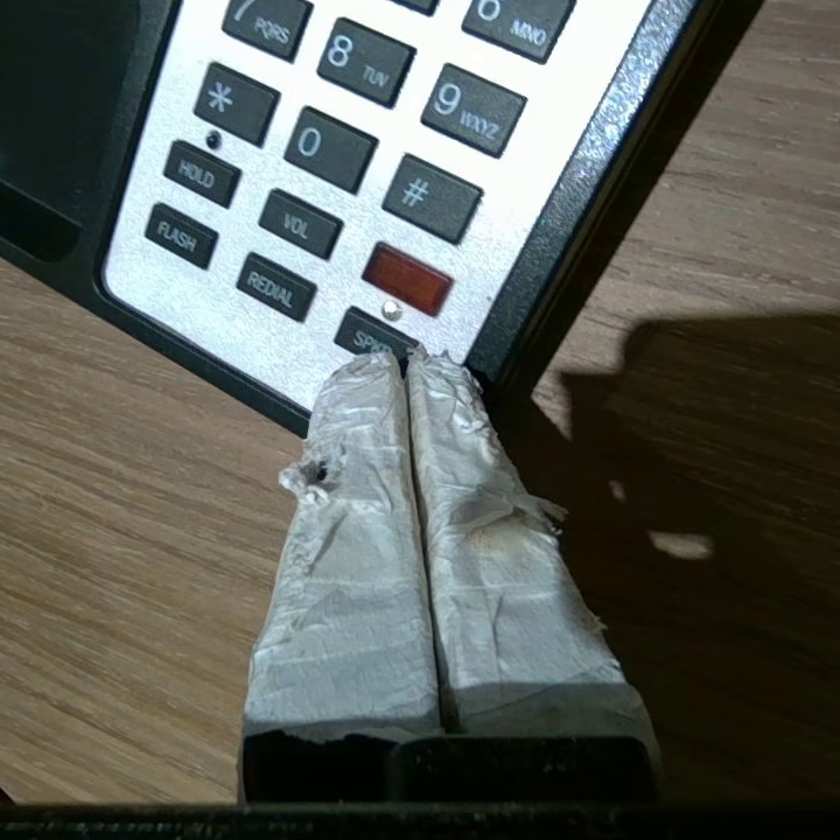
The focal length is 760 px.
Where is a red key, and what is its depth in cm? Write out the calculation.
Location: (407, 278)
Endpoints: (370, 260), (445, 299)
Apparent size = √((445 - 370)² + (299 - 260)²) = 85 px
Real size ≈ 1.4 cm
Depth = focal length × real size / apparent size = 760 × 1.4 / 85 = 12.5 cm
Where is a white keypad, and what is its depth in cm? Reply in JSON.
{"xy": [334, 152], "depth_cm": 12.6}
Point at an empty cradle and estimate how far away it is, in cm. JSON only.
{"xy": [19, 118], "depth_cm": 16.0}
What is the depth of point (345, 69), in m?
0.122
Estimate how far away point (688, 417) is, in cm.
14.4
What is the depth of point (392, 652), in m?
0.075
